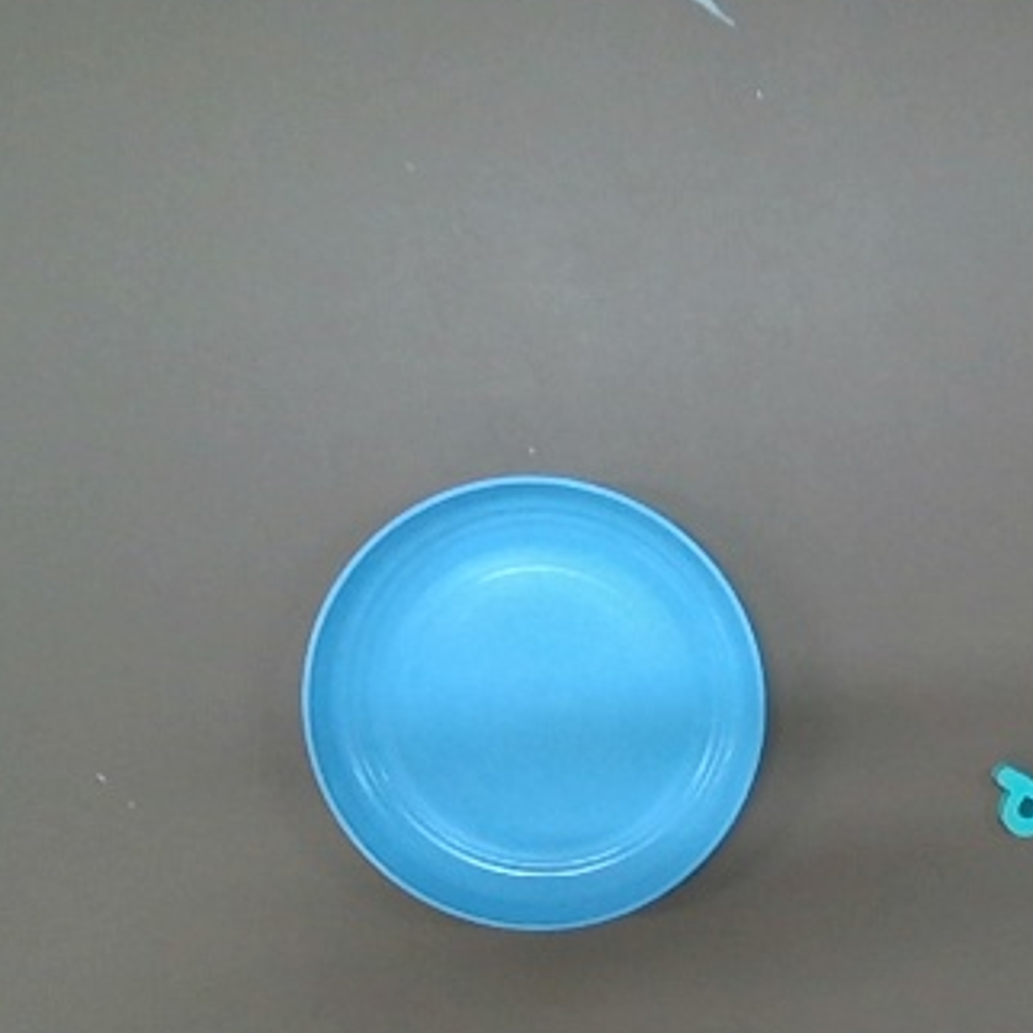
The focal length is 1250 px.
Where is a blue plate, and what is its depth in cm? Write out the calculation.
Location: (530, 700)
Opposite edges: (371, 539), (697, 866)
Size in pixels = sqrt((697 - 371)**2 + (866 - 539)**2) = 462 px
Real size ~ 19.8 cm
Distance = focal length * real size / size in pixels = 1250 * 19.8 / 462 = 53.6 cm
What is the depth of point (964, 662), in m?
0.55
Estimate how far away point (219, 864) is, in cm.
56.6
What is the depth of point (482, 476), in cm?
54.3
